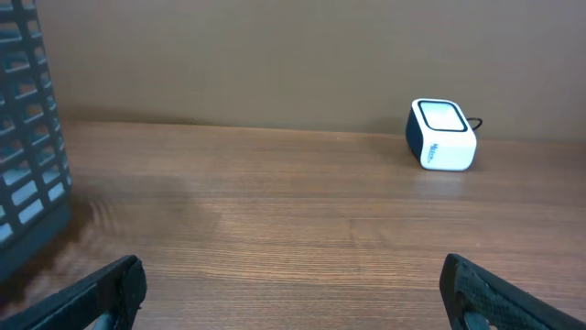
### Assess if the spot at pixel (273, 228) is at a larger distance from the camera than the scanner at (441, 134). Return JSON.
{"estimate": false}

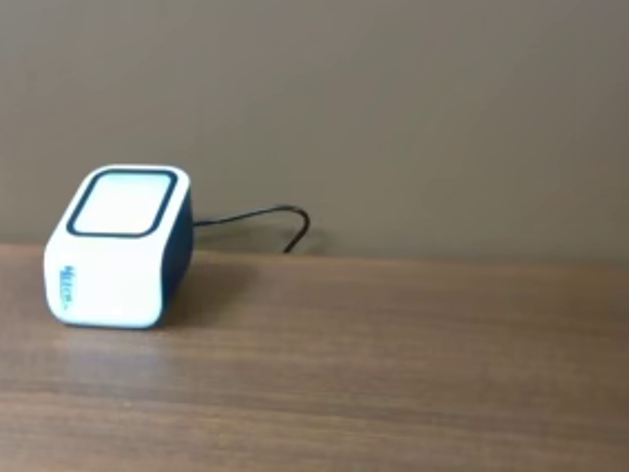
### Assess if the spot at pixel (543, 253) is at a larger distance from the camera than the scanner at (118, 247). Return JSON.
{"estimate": true}

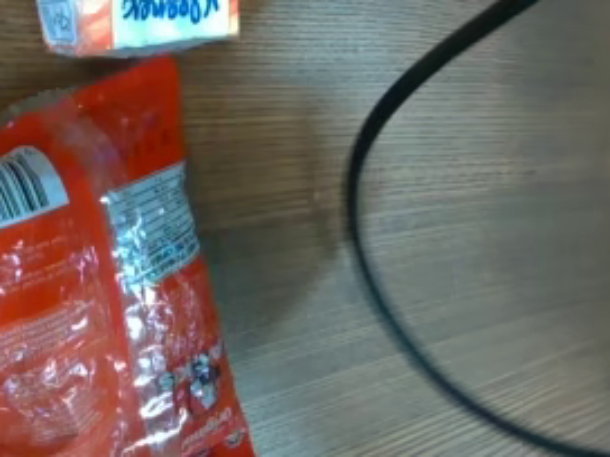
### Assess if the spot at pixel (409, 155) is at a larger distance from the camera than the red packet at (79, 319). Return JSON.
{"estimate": true}

